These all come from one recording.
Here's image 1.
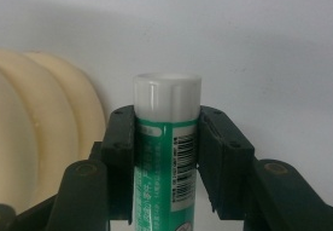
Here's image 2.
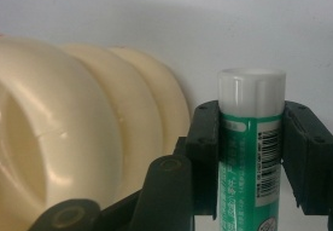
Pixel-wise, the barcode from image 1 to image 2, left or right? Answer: right
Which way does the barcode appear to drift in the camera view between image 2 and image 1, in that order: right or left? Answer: left
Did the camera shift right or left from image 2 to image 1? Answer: right
